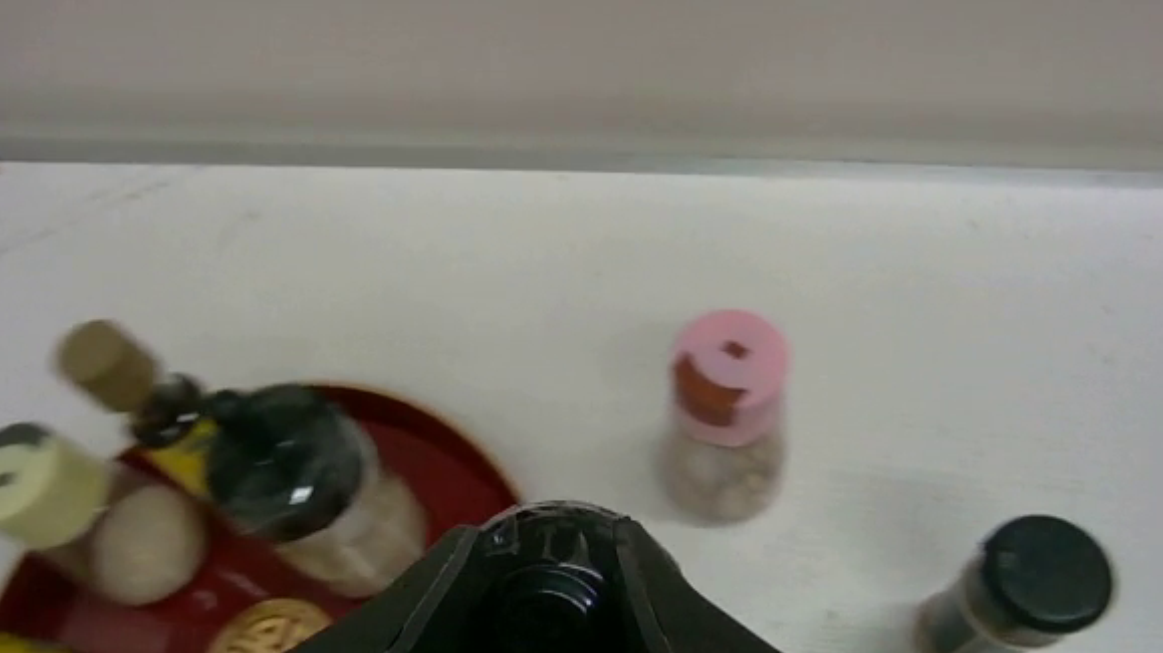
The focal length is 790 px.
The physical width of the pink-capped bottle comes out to 0.044 m.
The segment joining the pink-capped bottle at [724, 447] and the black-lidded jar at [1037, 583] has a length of 0.123 m.
